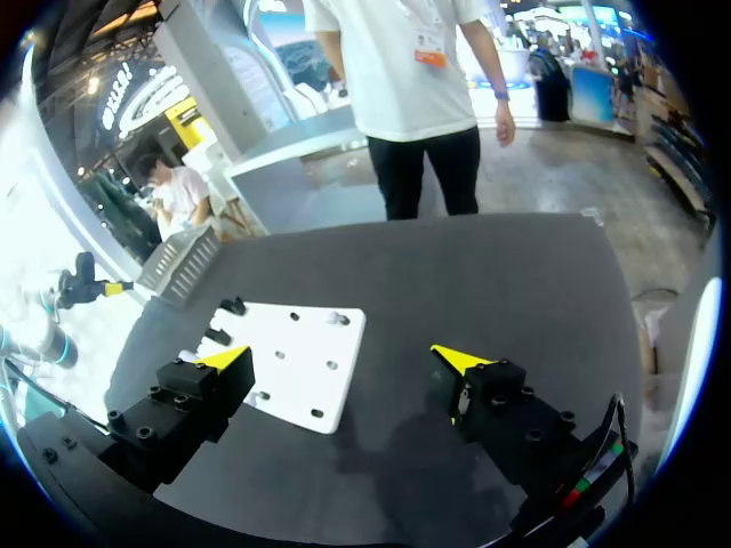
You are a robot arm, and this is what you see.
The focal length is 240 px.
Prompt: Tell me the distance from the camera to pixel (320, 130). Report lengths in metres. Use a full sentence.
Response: The estimated depth of pixel (320, 130) from the camera is 1.057 m.

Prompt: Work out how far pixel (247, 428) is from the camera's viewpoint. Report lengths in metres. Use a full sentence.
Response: The estimated depth of pixel (247, 428) from the camera is 0.244 m.

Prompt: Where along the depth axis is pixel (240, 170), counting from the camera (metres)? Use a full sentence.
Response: The camera's distance to pixel (240, 170) comes out to 1.295 m.

